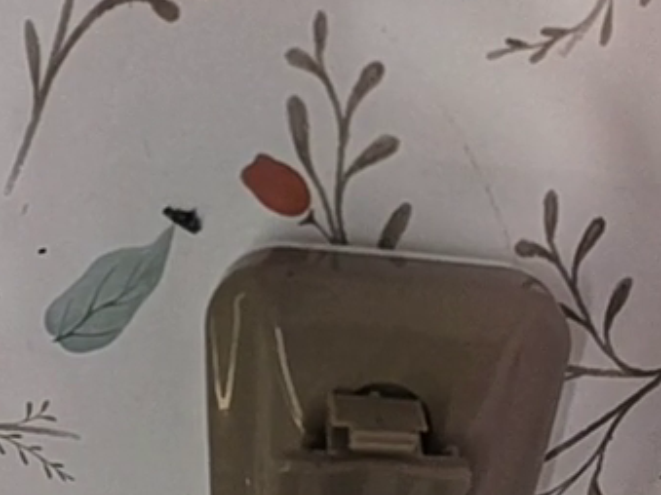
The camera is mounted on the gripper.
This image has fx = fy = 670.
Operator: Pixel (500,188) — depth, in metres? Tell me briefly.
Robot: Seen from the camera, pixel (500,188) lies at a depth of 0.093 metres.
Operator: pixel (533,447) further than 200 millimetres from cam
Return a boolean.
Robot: False
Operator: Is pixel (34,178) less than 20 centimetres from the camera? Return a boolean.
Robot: True
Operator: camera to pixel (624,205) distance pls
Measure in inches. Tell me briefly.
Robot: Looking through the camera, pixel (624,205) is about 3.6 inches away.
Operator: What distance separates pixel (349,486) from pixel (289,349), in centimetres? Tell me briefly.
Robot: Pixel (289,349) lies at a distance from pixel (349,486) of about 1.8 centimetres.
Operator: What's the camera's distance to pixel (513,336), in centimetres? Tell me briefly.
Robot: From the viewpoint of this photo, pixel (513,336) is 7.9 centimetres away.
